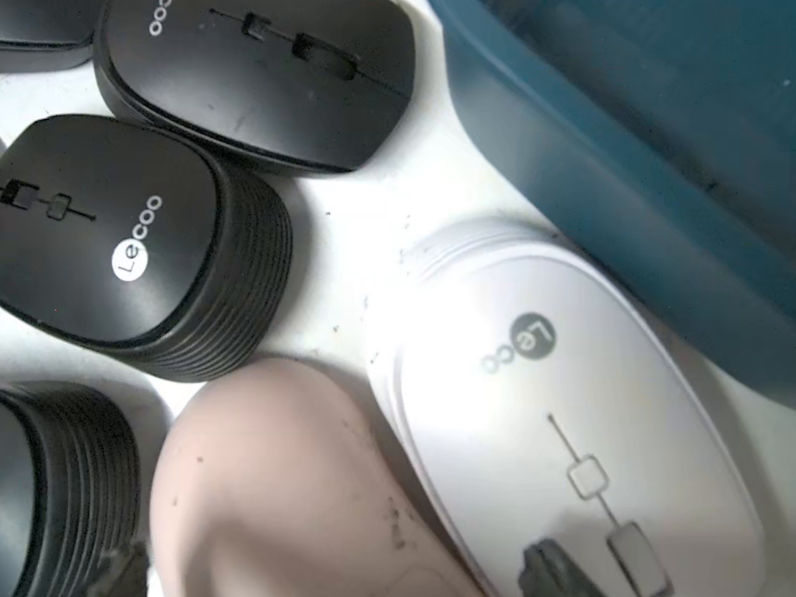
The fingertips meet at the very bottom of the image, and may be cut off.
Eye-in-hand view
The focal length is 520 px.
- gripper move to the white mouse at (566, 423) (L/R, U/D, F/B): 5 cm to the right, 2 cm up and 2 cm forward.
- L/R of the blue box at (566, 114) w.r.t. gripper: Right.
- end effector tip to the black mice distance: 11 cm.
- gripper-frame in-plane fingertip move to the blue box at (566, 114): 3 cm to the right and 7 cm up.
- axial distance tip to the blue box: 2 cm.
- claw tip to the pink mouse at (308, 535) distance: 1 cm.
